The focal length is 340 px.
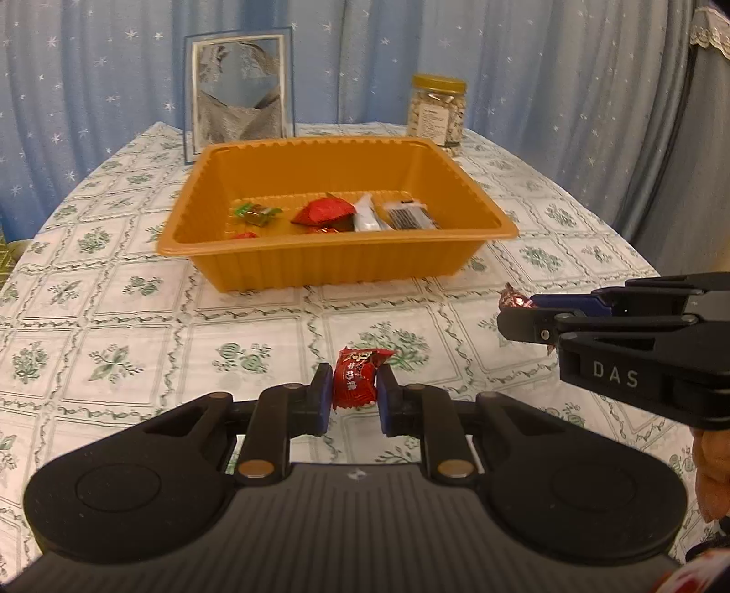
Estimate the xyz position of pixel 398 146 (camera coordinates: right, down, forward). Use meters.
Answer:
(0.051, -0.170, 0.382)

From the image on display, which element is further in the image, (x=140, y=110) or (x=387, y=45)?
(x=387, y=45)

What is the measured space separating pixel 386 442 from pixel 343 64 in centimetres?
74.3

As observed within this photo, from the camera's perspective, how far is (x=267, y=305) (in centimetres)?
25.6

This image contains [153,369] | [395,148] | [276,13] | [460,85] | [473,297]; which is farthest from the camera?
[276,13]

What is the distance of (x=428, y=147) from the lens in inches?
14.86

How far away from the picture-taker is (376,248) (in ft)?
0.80

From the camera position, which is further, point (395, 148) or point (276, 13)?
point (276, 13)

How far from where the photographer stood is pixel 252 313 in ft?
0.82

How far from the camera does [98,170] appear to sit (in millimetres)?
464

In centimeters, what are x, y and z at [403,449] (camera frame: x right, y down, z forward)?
(2.7, 9.1, 17.6)

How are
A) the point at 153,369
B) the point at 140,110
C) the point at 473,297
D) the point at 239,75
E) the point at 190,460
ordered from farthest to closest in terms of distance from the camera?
the point at 140,110
the point at 239,75
the point at 473,297
the point at 153,369
the point at 190,460

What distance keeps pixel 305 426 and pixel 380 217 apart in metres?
0.28

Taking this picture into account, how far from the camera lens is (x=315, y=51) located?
23.26 inches

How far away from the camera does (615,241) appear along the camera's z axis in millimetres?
385

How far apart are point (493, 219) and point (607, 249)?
243 mm

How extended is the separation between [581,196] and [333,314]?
1.29 m

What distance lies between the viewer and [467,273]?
30.4cm

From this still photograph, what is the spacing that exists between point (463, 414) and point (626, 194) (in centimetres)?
142.1

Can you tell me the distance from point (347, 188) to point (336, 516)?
38.4 cm

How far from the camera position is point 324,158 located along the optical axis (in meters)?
0.37

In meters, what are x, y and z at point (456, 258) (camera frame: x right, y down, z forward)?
(0.083, -0.025, 0.273)

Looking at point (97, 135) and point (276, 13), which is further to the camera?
point (97, 135)
